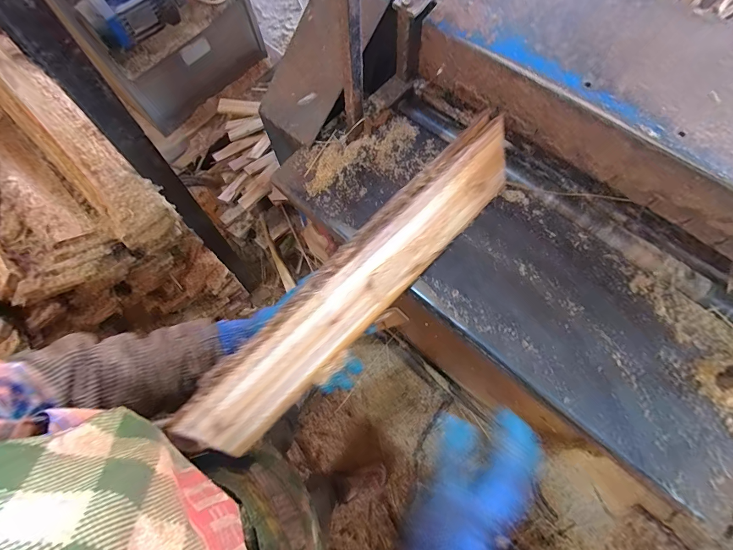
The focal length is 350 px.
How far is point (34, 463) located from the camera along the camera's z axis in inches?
7.73

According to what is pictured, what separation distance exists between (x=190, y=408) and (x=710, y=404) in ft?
1.93

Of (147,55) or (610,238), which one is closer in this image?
(610,238)

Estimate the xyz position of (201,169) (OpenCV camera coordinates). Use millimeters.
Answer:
(-760, -483, 1632)

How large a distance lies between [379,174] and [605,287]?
0.35 meters

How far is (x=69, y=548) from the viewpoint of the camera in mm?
165

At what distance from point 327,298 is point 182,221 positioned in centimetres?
52.1

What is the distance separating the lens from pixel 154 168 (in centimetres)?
63.2

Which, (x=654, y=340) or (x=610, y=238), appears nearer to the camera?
(x=654, y=340)

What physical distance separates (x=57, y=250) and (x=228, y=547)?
55.1cm

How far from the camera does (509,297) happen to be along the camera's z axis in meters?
0.47

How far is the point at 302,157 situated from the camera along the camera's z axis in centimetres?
57.1

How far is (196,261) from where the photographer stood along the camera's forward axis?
2.773 feet

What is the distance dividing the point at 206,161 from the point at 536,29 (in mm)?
1513

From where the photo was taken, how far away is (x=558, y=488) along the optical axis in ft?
3.61

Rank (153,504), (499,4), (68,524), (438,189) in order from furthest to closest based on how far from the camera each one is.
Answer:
(499,4) → (438,189) → (153,504) → (68,524)

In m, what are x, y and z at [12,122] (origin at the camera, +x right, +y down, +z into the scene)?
(-0.685, -0.295, 0.686)

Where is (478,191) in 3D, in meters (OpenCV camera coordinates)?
(0.153, -0.113, 0.483)

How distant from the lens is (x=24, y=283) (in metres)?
0.54

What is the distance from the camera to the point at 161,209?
2.011ft

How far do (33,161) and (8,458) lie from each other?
2.322ft

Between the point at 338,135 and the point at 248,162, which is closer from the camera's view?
the point at 338,135

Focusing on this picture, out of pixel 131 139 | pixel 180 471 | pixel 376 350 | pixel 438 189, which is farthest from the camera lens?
pixel 376 350
